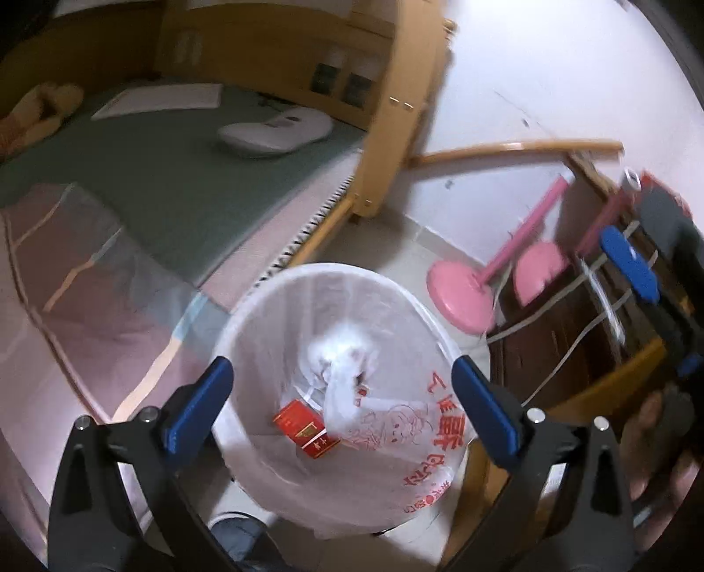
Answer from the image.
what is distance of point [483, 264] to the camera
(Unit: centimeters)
120.7 centimeters
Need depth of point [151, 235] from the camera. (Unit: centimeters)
32.8 centimeters
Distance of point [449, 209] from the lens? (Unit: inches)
43.5 inches
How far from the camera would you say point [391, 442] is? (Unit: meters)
0.307 meters
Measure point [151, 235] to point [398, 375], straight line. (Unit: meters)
0.419 meters
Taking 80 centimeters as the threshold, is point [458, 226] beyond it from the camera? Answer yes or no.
yes
